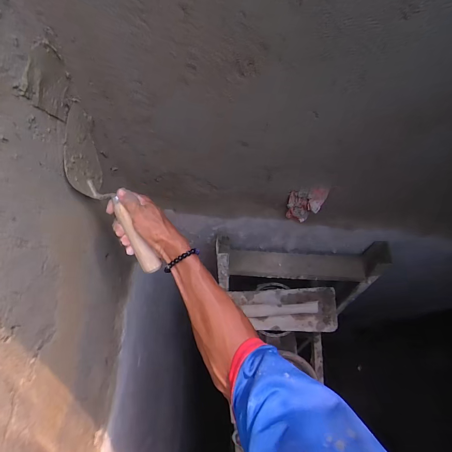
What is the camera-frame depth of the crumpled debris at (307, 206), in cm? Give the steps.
Edge pixels: (287, 198), (327, 197)
Actual size across the view ≈ 9.1 cm
Apparent size = √((327 - 287)² + (198 - 197)²) = 40 px
Focal length ≈ 290 px
Depth = focal length · actual size / apparent size = 290 · 9.1 / 40 = 66.0 cm
